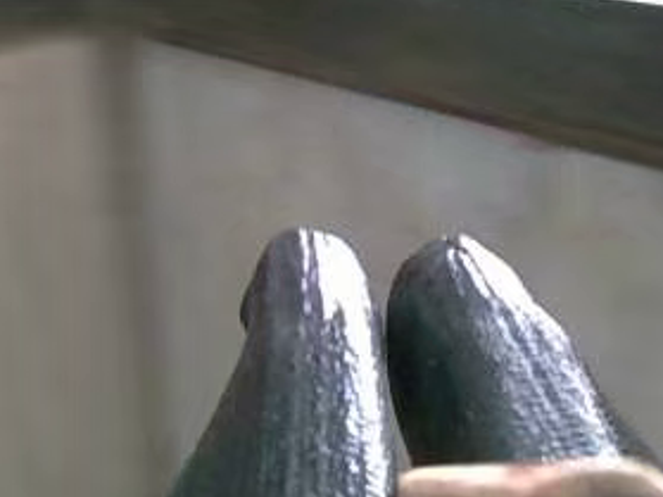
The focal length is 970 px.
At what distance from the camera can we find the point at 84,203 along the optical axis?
34.32 inches

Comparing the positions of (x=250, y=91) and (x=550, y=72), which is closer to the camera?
(x=550, y=72)

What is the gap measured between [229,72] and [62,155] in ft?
0.645

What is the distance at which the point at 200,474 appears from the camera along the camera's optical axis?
68 millimetres

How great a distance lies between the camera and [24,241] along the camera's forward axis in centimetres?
83.8

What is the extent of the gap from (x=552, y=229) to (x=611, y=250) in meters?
0.038

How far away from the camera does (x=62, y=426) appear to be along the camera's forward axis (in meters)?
0.928

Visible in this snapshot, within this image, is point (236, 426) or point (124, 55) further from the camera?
point (124, 55)

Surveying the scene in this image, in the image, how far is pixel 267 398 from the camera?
0.070 m

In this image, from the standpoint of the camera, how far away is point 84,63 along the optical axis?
82.7cm

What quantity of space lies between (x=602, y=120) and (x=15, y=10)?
0.493 m

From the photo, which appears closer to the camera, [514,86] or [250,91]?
[514,86]

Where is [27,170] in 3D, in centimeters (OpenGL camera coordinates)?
(-26.3, 6.8, -82.0)

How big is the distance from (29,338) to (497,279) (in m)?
0.838

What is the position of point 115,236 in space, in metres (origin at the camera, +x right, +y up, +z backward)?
(-0.203, 0.012, -0.899)

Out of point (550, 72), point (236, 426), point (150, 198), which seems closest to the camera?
point (236, 426)

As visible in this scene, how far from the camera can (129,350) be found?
3.134ft

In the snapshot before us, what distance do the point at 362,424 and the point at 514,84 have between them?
1.635 feet

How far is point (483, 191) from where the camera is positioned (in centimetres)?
60.1

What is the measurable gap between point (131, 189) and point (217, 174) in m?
0.117

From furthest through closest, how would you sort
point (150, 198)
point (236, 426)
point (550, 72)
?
point (150, 198)
point (550, 72)
point (236, 426)

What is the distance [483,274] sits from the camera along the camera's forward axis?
0.291ft

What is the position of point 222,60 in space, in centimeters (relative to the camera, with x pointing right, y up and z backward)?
(-8.5, 14.6, -73.9)
